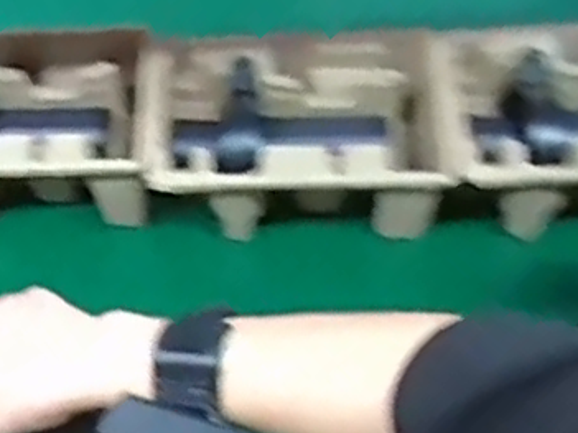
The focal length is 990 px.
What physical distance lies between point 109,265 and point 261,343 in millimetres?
415

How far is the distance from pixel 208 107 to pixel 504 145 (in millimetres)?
233

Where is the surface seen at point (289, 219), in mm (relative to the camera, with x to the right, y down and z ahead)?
(-1, 3, 830)

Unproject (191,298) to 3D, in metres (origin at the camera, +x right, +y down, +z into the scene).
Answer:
(-0.086, 0.073, 0.883)

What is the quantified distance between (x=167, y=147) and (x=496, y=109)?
27.4 centimetres

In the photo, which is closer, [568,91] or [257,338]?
[257,338]

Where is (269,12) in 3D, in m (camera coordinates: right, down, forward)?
(-0.038, -0.386, 1.890)

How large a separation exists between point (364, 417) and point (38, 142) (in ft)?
1.30

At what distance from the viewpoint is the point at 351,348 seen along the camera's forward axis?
1.548 feet

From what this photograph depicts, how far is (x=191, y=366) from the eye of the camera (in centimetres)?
48.6

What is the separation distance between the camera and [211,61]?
0.81 meters

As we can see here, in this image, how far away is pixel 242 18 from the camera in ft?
6.31

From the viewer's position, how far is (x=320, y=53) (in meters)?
0.84

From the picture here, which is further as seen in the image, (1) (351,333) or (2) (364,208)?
(2) (364,208)

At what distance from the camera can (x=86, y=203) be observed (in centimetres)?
84.1

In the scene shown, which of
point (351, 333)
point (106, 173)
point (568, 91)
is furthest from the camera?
point (568, 91)

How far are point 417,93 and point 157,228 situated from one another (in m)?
0.24

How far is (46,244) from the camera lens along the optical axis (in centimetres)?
86.5

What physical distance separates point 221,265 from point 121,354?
35.7 cm

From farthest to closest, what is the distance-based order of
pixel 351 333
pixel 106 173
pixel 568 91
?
pixel 568 91, pixel 106 173, pixel 351 333

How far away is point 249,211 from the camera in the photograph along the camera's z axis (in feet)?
2.65

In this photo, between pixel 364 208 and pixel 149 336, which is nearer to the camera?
pixel 149 336

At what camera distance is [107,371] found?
50.3 cm
